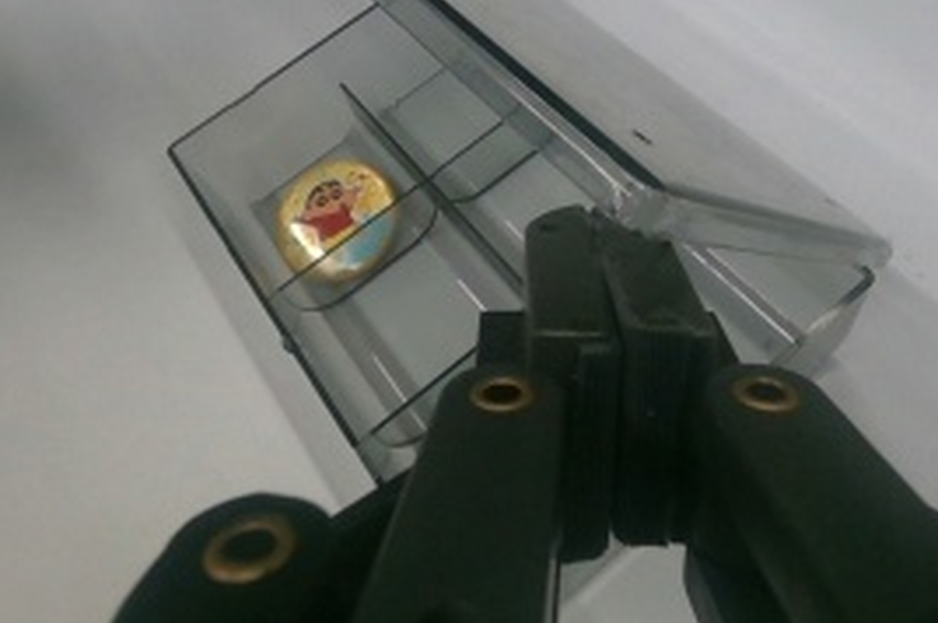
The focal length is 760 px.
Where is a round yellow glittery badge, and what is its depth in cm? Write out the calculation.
Location: (334, 225)
Edge pixels: (336, 162), (336, 278)
Span in pixels = 278 − 162 = 116 px
Real span ≈ 4.2 cm
Distance = focal length × real span / span in pixels = 760 × 4.2 / 116 = 27.5 cm
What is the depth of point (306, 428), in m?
0.24
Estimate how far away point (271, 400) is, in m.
0.25
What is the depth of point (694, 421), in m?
0.07
